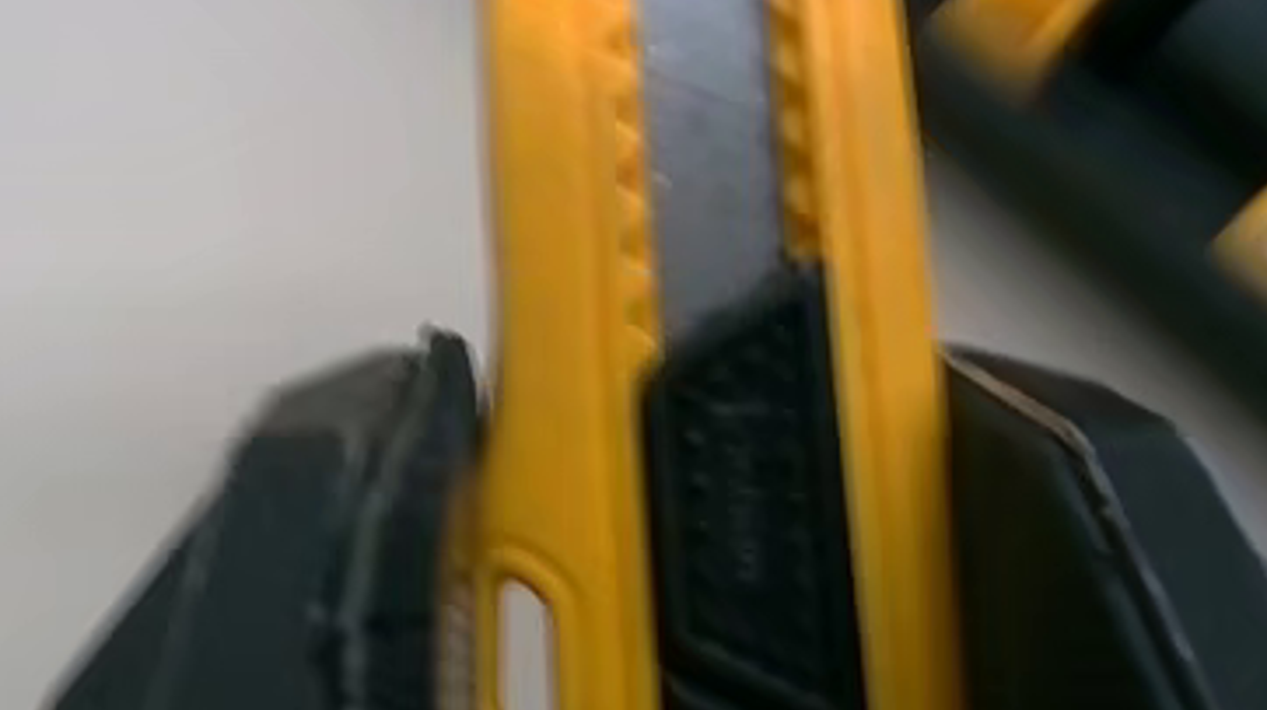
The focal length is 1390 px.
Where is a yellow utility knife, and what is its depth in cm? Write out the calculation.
Pixel: (712, 589)
Edges: (498, 361), (936, 361)
Apparent span = 936 - 498 = 438 px
Real span: about 2.8 cm
Depth = focal length * real span / apparent span = 1390 * 2.8 / 438 = 8.9 cm
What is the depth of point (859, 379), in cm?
8.5
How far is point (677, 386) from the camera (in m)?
0.087
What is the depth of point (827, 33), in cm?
9.3
